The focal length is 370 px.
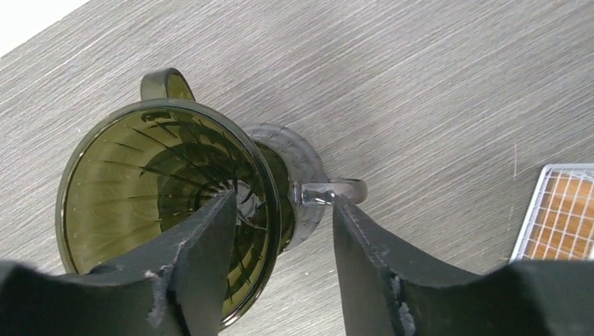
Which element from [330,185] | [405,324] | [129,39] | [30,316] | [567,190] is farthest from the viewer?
[129,39]

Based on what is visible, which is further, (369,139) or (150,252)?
(369,139)

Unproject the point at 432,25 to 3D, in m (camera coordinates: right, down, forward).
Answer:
(0.115, -0.122, 0.313)

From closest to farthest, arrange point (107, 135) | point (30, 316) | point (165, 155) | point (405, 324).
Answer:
point (30, 316) < point (405, 324) < point (107, 135) < point (165, 155)

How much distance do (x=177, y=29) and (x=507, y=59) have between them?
29.1 centimetres

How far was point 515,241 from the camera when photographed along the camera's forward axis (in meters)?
0.307

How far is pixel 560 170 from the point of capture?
289 mm

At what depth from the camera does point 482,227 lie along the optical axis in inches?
12.18

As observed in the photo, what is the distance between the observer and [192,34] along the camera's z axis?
1.102 feet

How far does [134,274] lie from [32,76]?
1.253ft

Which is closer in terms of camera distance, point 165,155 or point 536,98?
point 165,155

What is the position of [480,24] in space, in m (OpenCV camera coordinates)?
(0.154, -0.121, 0.309)

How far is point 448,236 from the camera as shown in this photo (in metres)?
0.312

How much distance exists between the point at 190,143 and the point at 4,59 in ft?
1.017

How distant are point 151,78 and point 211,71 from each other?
0.571 feet

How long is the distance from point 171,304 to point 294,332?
28.1cm

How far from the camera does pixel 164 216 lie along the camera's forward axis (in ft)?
0.667

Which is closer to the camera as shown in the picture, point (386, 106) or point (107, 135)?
point (107, 135)

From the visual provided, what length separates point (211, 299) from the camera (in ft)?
0.359

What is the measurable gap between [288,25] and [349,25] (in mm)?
54

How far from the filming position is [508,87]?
0.307 metres

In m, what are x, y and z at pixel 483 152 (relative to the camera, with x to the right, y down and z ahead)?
(0.156, -0.013, 0.309)

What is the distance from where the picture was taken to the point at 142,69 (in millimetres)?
342
